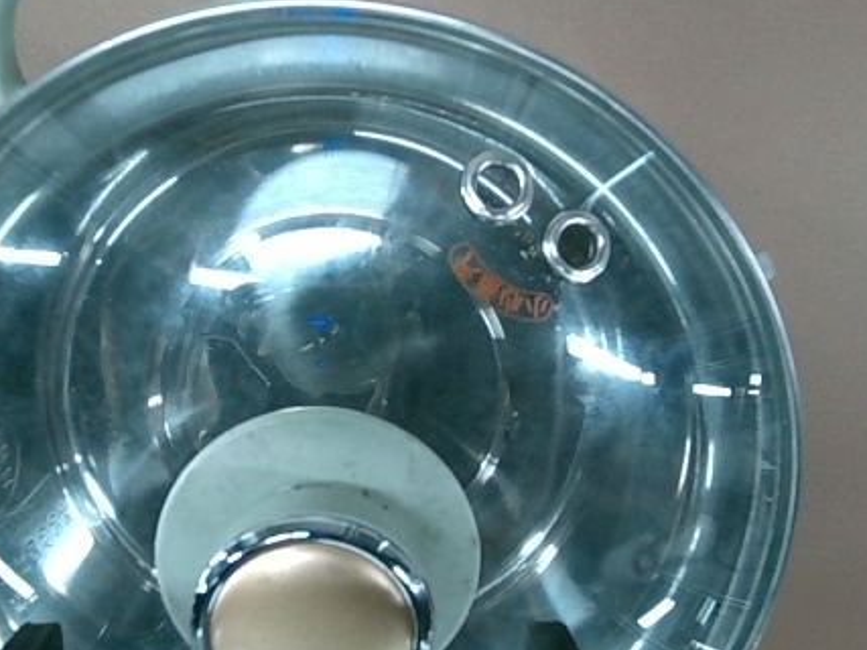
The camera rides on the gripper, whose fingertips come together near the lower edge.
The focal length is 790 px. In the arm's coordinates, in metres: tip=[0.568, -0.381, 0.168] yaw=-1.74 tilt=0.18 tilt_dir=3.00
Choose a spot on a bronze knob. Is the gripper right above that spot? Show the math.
Bronze knob: at (309, 632)
Where the gripper would land: (296, 639)
Error right in the image ≈ 0.004 m
Error up in the image ≈ 0.014 m
Image right, in the arm's axes = (cos(yaw), sin(yaw)) = (cos(-1.74), sin(-1.74)) = (-0.168, -0.986)
Image up, in the arm's axes = (-sin(yaw), cos(yaw)) = (0.986, -0.168)
Move = error right * image right + error up * image up = 0.004 * (-0.168, -0.986) + 0.014 * (0.986, -0.168) = (0.013, -0.006) m
New position = tip + move = (0.568, -0.381) + (0.013, -0.006) = (0.581, -0.387) m
Length of the move = sqrt(0.013^2 + (-0.006)^2) = 0.014 m
Lined up (within 0.02 m)? 0.014 < 0.02, so yes
